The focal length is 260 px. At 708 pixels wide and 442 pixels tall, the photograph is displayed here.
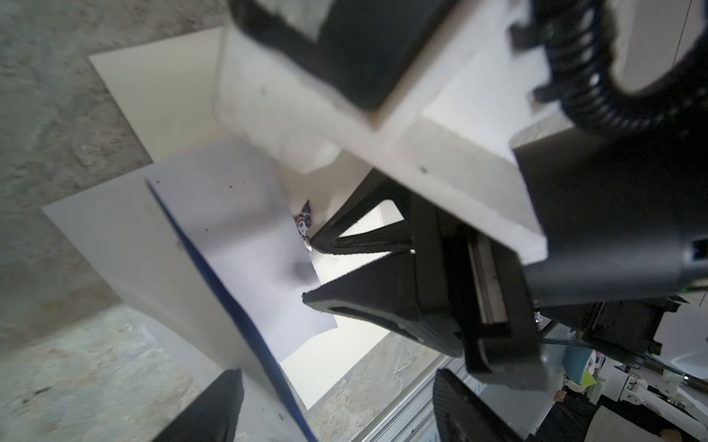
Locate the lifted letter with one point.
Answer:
[223,229]

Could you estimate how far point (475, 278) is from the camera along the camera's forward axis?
0.079m

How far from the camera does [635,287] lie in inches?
3.01

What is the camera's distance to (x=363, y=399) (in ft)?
0.750

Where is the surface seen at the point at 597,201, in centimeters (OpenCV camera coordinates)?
(6.5, -0.5, 7.3)

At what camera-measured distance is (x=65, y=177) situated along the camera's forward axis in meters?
0.091

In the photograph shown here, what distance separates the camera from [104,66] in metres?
0.093

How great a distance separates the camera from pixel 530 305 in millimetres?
66

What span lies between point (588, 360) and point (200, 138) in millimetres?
888

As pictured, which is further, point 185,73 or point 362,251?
point 362,251

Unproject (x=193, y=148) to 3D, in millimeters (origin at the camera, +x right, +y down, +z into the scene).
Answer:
(-72, -30, 113)

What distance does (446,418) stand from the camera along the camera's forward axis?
0.283ft

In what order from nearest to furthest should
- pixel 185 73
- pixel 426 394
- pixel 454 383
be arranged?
1. pixel 454 383
2. pixel 185 73
3. pixel 426 394

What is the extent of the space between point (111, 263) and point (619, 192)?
0.174m

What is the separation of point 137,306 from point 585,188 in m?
0.169

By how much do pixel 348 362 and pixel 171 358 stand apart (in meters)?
0.129

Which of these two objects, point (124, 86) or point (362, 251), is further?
point (362, 251)

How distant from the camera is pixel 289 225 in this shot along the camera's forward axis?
0.484ft
